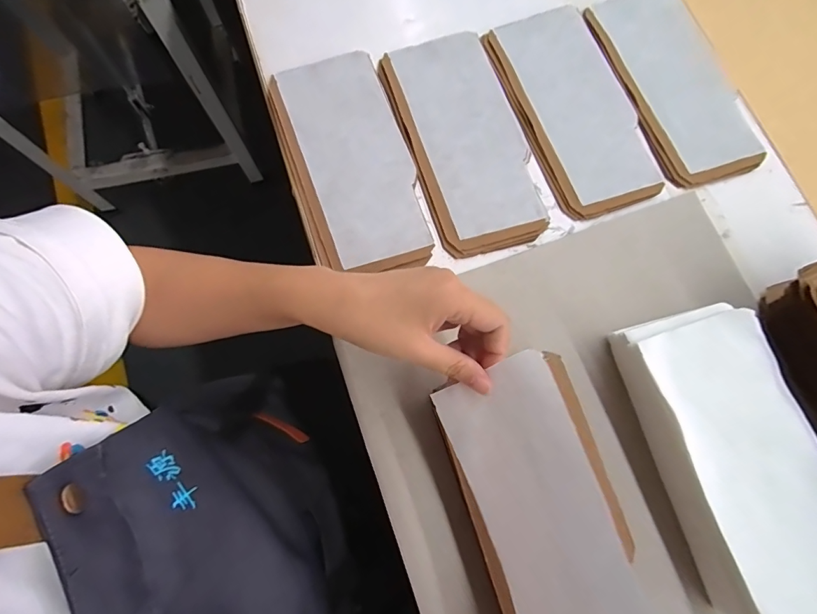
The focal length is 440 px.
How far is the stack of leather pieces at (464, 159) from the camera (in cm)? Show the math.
Edge pixels: (431, 41), (504, 248)
True span ≈ 20.9 cm
Span in pixels = √((504 − 431)² + (248 − 41)²) = 219 px
Depth = focal length × true span / span in pixels = 440 × 20.9 / 219 = 42.0 cm
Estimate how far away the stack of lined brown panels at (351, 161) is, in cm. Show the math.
Edge pixels: (314, 62), (392, 268)
True span ≈ 20.4 cm
Span in pixels = √((392 − 314)² + (268 − 62)²) = 220 px
Depth = focal length × true span / span in pixels = 440 × 20.4 / 220 = 40.8 cm
